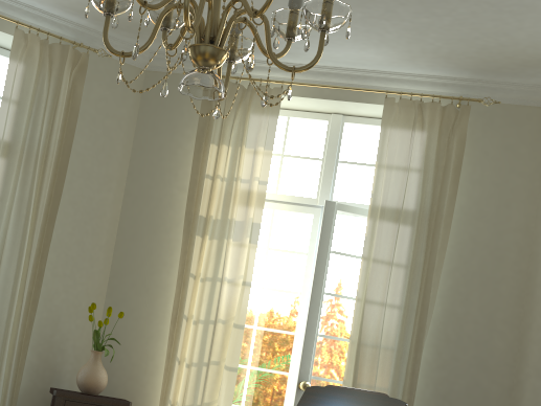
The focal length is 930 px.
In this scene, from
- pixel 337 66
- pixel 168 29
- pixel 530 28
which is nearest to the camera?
pixel 168 29

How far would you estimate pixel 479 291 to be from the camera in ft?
20.4

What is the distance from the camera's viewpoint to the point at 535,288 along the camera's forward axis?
20.2 feet

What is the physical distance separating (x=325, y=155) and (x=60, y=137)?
192 cm

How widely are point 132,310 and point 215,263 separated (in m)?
0.71

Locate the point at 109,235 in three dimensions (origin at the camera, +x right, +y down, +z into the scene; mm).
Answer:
(-1149, 233, 6560)

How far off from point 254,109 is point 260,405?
2.08 meters

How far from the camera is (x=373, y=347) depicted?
602 cm

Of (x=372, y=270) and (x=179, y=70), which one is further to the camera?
(x=179, y=70)

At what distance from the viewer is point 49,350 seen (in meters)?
6.22

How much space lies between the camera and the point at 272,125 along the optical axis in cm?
644

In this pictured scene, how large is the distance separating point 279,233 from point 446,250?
4.07ft

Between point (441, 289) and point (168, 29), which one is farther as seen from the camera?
point (441, 289)

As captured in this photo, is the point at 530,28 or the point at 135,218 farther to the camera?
the point at 135,218

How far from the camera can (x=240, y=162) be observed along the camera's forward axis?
21.1 feet

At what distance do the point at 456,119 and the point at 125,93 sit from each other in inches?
91.0

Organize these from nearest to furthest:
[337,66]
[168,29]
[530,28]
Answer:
1. [168,29]
2. [530,28]
3. [337,66]

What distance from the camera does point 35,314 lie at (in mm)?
5963

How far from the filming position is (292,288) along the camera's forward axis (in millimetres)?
6689

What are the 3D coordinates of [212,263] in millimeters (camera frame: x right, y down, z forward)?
(-390, 408, 6280)

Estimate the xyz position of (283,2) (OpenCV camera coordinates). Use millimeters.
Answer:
(66, -1171, 5597)

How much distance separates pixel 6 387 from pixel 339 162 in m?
2.84

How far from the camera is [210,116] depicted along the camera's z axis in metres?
6.54
